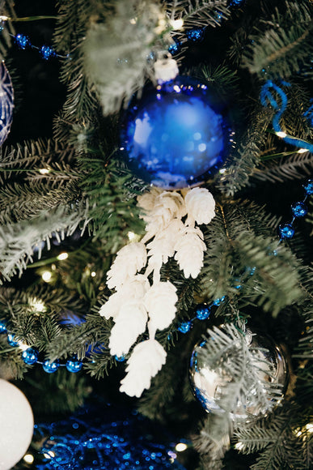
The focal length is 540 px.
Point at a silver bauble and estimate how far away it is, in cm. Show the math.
Pixel: (220, 379)
Edge pixels: (192, 390), (285, 363)
Apparent size = √((285 - 192)² + (390 - 363)²) = 97 px
Actual size ≈ 7.7 cm
Distance = focal length · actual size / apparent size = 540 · 7.7 / 97 = 42.9 cm
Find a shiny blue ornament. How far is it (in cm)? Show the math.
Pixel: (175, 134)
Edge pixels: (157, 185), (195, 80)
Apparent size = √((195 - 157)² + (185 - 80)²) = 112 px
Actual size ≈ 7.6 cm
Distance = focal length · actual size / apparent size = 540 · 7.6 / 112 = 36.6 cm
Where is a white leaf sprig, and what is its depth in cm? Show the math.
Pixel: (146, 283)
Edge pixels: (120, 390), (182, 192)
Apparent size = √((182 - 120)² + (390 - 192)²) = 207 px
Actual size ≈ 14.4 cm
Distance = focal length · actual size / apparent size = 540 · 14.4 / 207 = 37.6 cm
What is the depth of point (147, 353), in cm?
34.9
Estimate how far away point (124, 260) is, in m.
0.379
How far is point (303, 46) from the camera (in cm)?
34.8
